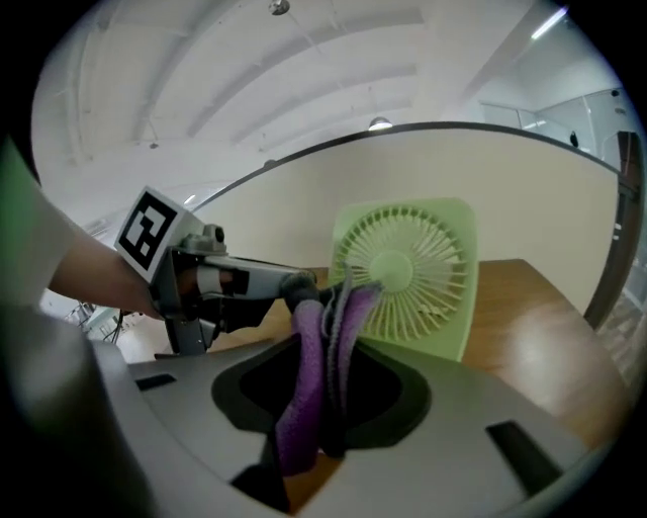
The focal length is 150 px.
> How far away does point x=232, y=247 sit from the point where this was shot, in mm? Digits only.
473
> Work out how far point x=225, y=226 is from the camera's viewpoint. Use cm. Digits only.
44.3
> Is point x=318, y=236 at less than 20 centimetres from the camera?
no
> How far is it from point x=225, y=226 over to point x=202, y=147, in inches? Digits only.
159.2
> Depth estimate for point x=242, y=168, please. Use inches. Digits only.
151.1
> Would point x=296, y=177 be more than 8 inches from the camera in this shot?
yes
